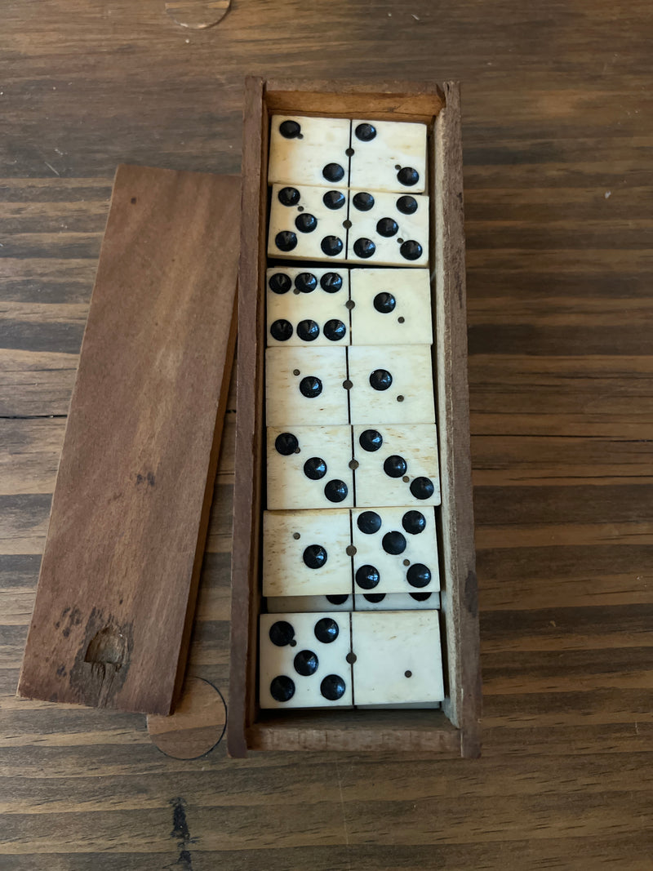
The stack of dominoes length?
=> 15.4 centimeters.
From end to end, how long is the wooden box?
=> 16.4 centimeters.
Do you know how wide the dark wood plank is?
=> 4.3 centimeters.
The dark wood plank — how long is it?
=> 15.4 centimeters.
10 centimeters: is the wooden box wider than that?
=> No.
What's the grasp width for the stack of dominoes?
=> 4.4 centimeters.
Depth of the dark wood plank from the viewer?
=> 24.8 centimeters.
